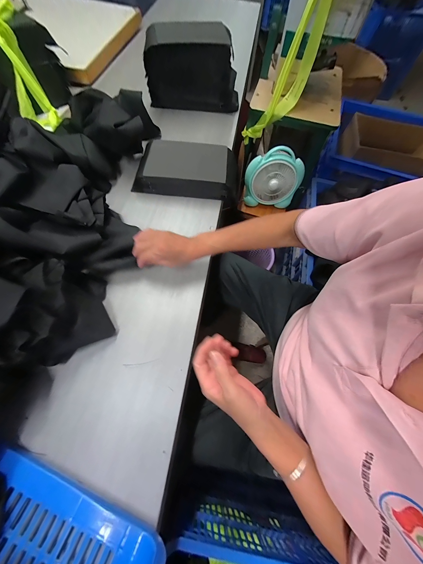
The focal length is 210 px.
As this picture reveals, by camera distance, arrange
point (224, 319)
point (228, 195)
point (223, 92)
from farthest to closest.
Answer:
point (224, 319) > point (223, 92) > point (228, 195)

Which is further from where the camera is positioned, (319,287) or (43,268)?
(319,287)

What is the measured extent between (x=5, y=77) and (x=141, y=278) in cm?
70.8

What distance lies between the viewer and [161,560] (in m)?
0.270

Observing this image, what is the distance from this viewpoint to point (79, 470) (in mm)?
347

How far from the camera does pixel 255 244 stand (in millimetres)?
444

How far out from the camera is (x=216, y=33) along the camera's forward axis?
24.14 inches

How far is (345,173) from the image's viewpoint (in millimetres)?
1080

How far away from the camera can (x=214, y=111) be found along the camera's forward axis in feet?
2.422

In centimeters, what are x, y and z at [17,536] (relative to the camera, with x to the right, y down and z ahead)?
(-27.3, 36.0, 29.3)

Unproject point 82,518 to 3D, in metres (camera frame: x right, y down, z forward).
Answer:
(-0.190, 0.347, 0.304)

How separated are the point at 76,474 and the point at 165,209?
0.575 meters

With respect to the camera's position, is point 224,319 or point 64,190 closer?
point 64,190

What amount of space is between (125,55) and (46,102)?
1.119 feet

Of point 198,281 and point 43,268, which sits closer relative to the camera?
point 43,268

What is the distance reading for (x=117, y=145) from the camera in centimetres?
54.7

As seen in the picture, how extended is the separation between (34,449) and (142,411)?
0.176 meters

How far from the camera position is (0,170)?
0.390 metres

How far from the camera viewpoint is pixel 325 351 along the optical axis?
28.3 cm

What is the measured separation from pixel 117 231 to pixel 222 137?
52.2 cm

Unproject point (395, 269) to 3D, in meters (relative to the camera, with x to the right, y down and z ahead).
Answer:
(0.187, -0.013, 0.210)

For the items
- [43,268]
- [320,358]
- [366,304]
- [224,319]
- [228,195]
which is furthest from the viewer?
[224,319]

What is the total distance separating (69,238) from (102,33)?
1317 millimetres
